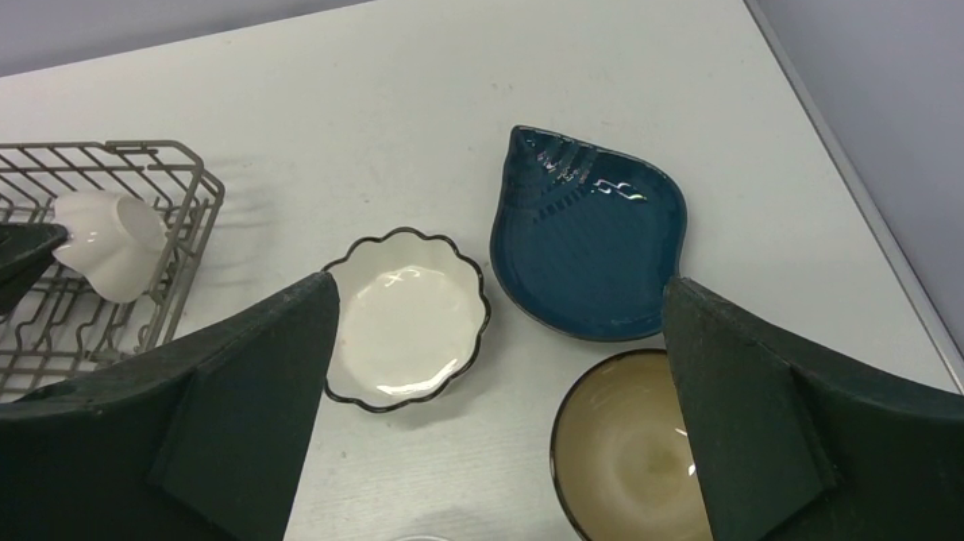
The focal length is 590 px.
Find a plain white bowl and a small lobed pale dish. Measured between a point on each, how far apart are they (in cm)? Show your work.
Plain white bowl: at (111, 250), depth ~ 43.1 cm
Small lobed pale dish: at (412, 298), depth ~ 47.5 cm
Difference in the image plane ~ 22.1 cm
Depth difference = 47.5 - 43.1 = 4.4 cm
Distance = sqrt(difference in the image plane**2 + depth difference**2) = sqrt(22.1**2 + 4.4**2) = 22.5 cm
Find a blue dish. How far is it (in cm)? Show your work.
Position in the image: (587, 234)
Edge pixels: (496, 219), (676, 260)
Size in pixels = sqrt((676 - 496)**2 + (260 - 219)**2) = 185 px
Physical size ~ 14.6 cm
Depth = focal length * physical size / size in pixels = 590 * 14.6 / 185 = 46.6 cm
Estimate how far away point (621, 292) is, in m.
0.449
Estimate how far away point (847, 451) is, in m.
0.069
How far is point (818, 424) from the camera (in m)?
0.075
